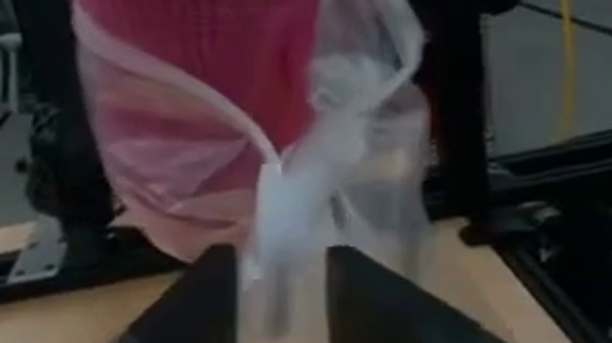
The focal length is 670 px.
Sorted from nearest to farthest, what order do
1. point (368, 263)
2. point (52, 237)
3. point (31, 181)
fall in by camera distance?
point (368, 263), point (31, 181), point (52, 237)

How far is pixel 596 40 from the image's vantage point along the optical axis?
12.306ft

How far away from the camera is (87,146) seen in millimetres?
574

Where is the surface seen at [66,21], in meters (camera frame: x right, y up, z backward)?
(-0.195, 0.122, -0.520)

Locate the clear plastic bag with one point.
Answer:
(352, 146)

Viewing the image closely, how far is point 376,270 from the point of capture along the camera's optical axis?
9.4 cm

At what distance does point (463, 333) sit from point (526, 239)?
1.812 feet

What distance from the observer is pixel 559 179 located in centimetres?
65.0

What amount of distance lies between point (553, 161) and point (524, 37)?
353.4 cm

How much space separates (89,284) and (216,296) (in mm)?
578

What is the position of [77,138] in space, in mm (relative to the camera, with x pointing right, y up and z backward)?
(-202, 29, -567)

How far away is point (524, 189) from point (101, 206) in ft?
1.305

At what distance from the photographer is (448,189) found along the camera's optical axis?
64.3cm

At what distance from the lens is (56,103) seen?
0.545 metres

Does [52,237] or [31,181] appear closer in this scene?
[31,181]

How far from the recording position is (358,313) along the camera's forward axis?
9.1cm

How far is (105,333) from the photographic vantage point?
0.553 m

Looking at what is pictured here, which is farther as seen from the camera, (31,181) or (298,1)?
(31,181)
